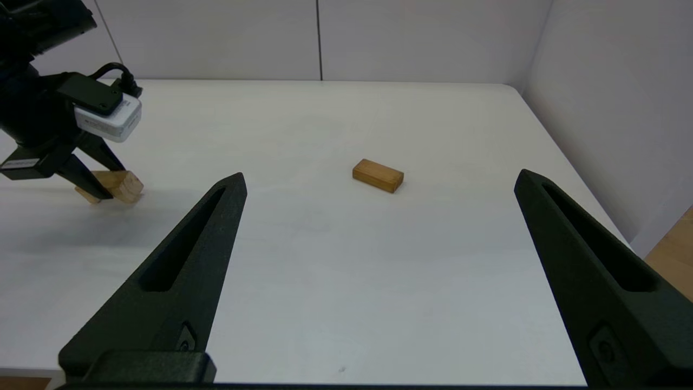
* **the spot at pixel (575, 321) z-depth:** 0.086 m.
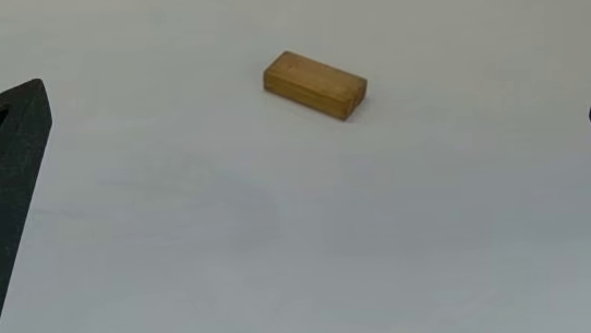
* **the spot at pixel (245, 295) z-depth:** 0.331 m.
